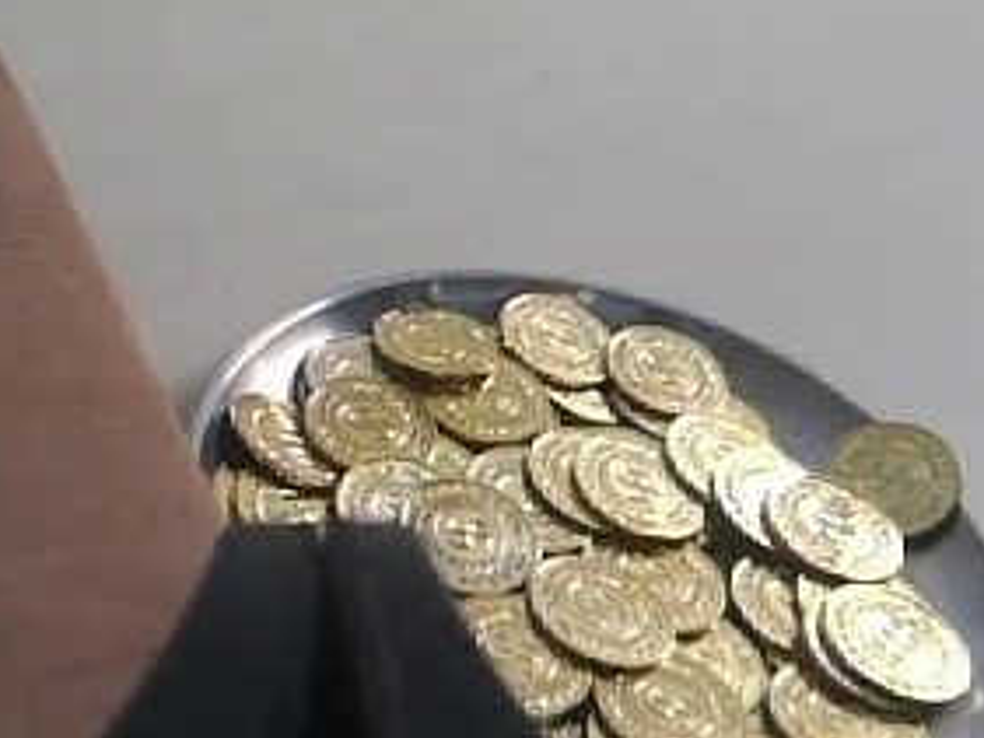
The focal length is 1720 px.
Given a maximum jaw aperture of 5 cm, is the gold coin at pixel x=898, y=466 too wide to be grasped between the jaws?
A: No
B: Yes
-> A
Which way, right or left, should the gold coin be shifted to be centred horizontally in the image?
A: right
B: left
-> B
